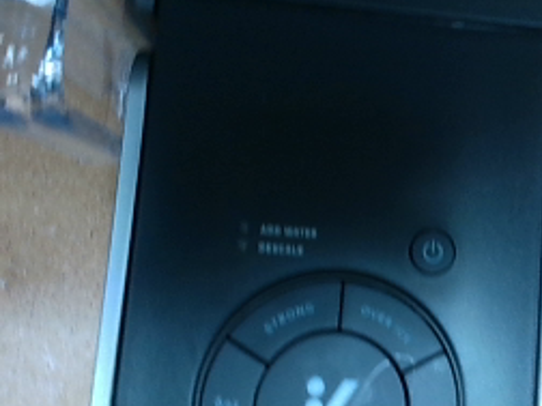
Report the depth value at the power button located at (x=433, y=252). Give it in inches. Roughly 6.9 in
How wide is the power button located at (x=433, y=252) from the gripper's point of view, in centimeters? Roughly 1.2 cm
